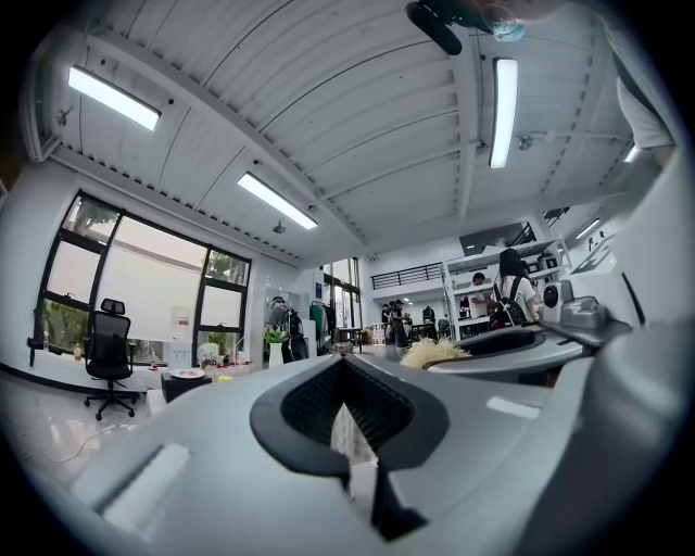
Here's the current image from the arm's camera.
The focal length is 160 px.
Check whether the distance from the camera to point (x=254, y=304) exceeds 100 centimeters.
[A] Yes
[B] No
A
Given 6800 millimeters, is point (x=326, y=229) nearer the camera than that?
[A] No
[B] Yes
B
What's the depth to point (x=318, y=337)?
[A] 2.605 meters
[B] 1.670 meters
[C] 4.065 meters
C
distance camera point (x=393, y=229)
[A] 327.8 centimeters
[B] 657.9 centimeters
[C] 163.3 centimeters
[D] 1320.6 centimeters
A
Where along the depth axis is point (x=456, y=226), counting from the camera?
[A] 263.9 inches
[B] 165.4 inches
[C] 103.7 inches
C
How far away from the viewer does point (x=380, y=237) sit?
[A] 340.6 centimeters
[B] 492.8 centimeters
A
